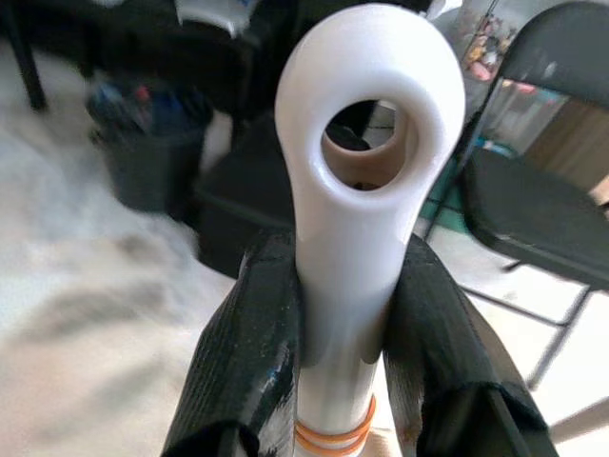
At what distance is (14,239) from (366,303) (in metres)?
1.02

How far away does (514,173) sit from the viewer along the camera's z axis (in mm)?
902

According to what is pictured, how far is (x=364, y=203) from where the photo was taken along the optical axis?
0.06 metres

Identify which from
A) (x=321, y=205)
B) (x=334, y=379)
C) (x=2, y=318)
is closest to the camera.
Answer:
(x=321, y=205)

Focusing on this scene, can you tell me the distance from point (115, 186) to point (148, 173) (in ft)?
0.40

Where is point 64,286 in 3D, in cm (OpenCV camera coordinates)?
(-51.9, 12.7, 81.8)

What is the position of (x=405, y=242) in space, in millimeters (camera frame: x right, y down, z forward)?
(17, 3, 68)

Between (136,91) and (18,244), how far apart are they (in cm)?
42.6

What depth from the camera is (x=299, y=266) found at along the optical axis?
0.238 feet

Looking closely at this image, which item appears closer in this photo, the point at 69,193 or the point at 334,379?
the point at 334,379

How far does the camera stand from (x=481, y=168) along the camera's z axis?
2.884ft

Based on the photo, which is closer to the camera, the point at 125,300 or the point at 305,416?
the point at 305,416

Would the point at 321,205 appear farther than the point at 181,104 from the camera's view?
No

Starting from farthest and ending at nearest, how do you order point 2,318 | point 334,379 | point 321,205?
1. point 2,318
2. point 334,379
3. point 321,205

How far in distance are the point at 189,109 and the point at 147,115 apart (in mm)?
109

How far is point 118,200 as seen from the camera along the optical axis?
98.4 centimetres

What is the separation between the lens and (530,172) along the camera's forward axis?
0.93m

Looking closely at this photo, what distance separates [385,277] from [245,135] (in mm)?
929

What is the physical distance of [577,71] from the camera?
82.4 cm

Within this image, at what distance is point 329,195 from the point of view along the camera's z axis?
0.06 m

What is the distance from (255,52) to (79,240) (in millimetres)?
589

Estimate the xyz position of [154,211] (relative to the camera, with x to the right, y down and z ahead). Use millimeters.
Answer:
(-391, -37, 980)

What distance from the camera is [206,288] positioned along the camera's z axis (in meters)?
0.89
